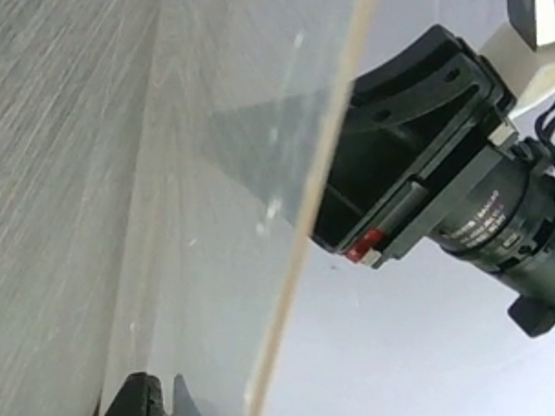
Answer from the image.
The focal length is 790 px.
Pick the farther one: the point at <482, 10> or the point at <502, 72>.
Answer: the point at <482, 10>
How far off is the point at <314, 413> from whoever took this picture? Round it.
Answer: 79 centimetres
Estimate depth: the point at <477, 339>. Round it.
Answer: 70 centimetres
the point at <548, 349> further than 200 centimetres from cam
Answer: no
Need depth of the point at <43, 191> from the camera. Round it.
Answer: 18 centimetres
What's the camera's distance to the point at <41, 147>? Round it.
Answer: 17 centimetres
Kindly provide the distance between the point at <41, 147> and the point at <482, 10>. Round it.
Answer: 40 centimetres
